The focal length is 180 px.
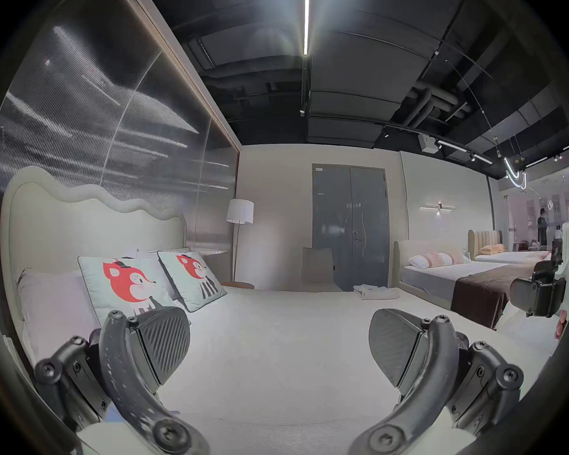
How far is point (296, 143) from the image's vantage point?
123.64 inches

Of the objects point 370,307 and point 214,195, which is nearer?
point 370,307

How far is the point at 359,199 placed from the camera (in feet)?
9.739

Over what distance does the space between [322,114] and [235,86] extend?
1.643 metres

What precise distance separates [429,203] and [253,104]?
4.183 meters

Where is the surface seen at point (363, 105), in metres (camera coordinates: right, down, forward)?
(1.114, -1.704, 1.917)

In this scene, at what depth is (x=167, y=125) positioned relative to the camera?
1.179m

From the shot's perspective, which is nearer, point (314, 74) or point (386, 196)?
point (314, 74)

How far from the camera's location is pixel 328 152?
3.070m

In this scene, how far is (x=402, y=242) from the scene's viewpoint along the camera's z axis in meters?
2.706

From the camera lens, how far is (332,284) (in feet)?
6.288

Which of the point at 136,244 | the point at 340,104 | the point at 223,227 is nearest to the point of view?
the point at 136,244

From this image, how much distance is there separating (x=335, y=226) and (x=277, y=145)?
1859 millimetres

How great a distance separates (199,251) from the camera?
74.80 inches

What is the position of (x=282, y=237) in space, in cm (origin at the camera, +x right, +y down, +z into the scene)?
(-4.2, 16.6, 298.5)

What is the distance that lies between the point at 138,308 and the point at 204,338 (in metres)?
0.286

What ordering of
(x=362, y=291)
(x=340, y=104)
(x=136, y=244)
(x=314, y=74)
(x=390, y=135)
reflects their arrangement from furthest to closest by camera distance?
1. (x=390, y=135)
2. (x=340, y=104)
3. (x=314, y=74)
4. (x=362, y=291)
5. (x=136, y=244)

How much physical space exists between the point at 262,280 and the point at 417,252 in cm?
280.0

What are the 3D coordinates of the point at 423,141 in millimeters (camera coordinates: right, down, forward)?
(3102, -1910, 2820)

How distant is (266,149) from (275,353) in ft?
10.813

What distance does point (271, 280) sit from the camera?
9.565 ft

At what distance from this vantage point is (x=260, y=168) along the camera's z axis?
10.292ft

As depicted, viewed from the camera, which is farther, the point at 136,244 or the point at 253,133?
the point at 253,133
